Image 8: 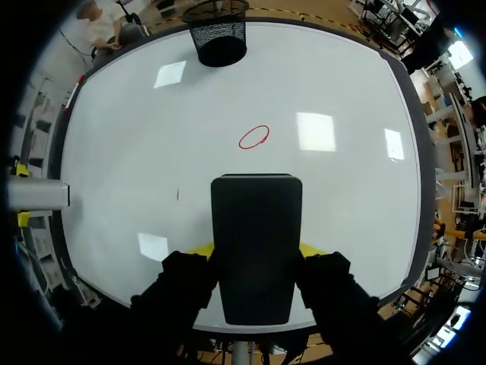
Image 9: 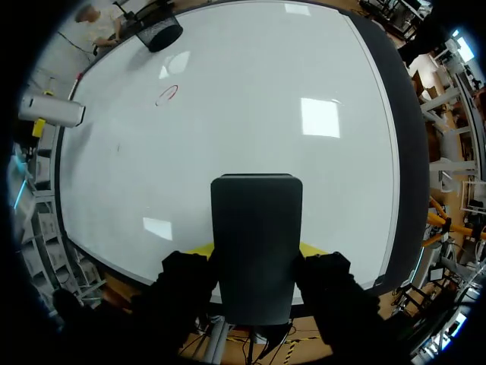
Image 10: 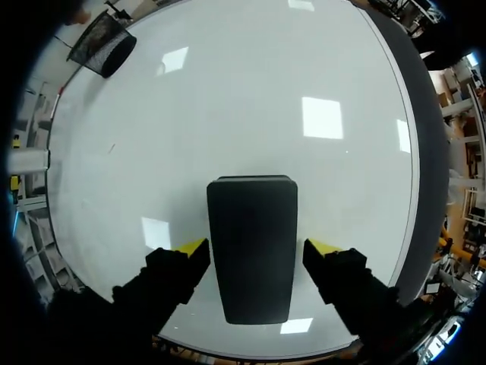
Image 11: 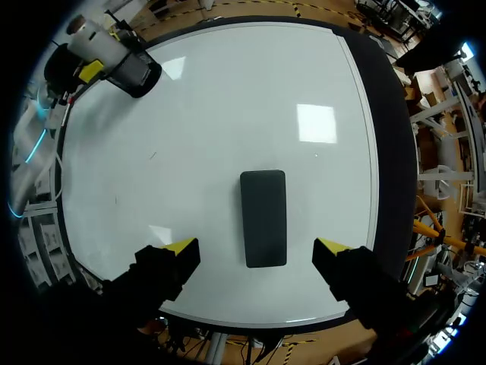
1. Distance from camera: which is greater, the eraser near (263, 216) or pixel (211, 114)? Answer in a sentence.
Looking at the eraser near (263, 216) and pixel (211, 114), the one further back is pixel (211, 114).
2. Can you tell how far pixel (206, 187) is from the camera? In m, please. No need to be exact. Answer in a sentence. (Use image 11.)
Pixel (206, 187) appears at a camera distance of 0.21 m.
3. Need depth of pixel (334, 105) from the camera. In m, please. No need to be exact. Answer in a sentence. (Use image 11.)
Pixel (334, 105) appears at a camera distance of 0.19 m.
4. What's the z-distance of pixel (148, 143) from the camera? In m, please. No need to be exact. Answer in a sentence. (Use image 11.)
Pixel (148, 143) appears at a camera distance of 0.21 m.
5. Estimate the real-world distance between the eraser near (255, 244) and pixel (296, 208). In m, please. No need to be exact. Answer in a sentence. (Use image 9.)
The 3D distance between the eraser near (255, 244) and pixel (296, 208) comes to 0.03 m.
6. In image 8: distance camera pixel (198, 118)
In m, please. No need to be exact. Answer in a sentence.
The distance from the camera to pixel (198, 118) is 0.19 m.
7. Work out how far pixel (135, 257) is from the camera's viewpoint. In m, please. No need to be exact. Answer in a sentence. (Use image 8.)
The z-distance from the camera to pixel (135, 257) is 0.18 m.
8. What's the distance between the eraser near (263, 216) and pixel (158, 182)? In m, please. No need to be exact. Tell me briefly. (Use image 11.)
Straight-line distance, the eraser near (263, 216) to pixel (158, 182): 0.17 m.
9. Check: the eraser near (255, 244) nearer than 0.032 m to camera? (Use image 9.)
no
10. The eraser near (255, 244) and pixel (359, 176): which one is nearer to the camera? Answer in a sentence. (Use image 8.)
Of the eraser near (255, 244) and pixel (359, 176), nearest the camera position is the eraser near (255, 244).
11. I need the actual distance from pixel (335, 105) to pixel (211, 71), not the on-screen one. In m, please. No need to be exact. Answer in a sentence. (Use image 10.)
The Euclidean distance from pixel (335, 105) to pixel (211, 71) measures 0.11 m.
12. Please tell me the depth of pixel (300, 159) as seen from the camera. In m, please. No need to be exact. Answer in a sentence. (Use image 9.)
Measured from the camera, pixel (300, 159) is 0.18 m away.
